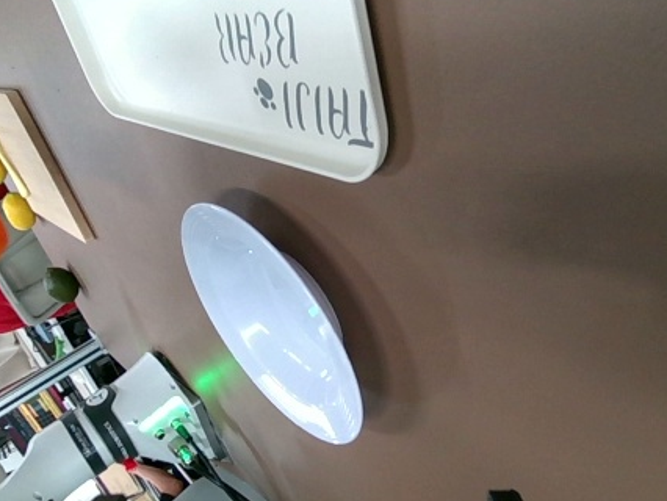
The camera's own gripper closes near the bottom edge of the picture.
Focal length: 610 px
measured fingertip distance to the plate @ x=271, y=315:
14.2 inches
